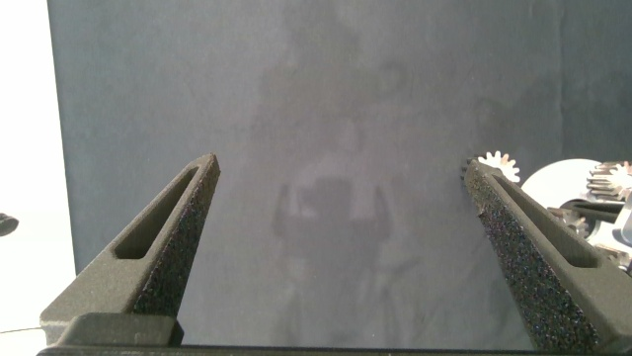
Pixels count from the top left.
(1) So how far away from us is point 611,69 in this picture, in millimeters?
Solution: Roughly 365 millimeters.
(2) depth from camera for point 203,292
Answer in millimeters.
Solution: Roughly 383 millimeters.
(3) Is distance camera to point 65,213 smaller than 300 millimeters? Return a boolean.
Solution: False
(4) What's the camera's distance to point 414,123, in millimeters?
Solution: Roughly 373 millimeters.
